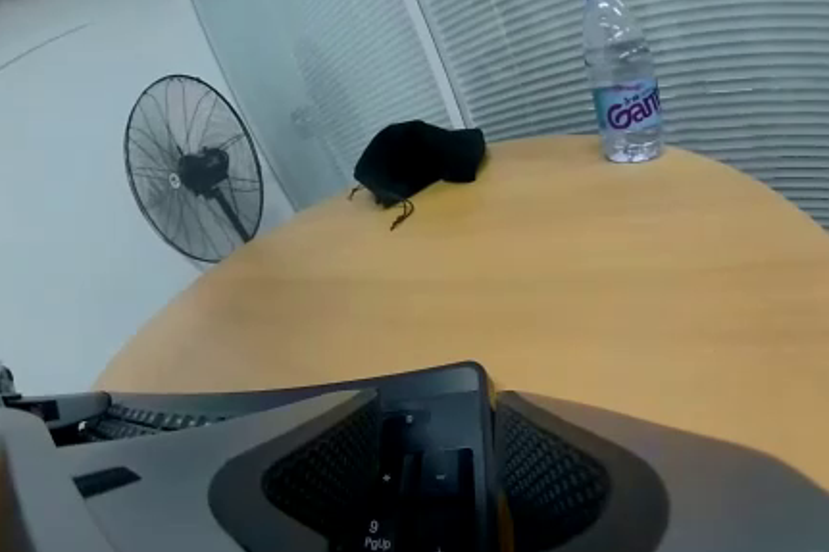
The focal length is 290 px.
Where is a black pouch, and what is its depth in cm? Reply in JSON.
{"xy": [416, 158], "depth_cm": 43.2}
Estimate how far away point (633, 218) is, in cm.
19.4
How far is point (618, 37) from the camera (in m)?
0.224
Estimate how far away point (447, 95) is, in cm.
65.2
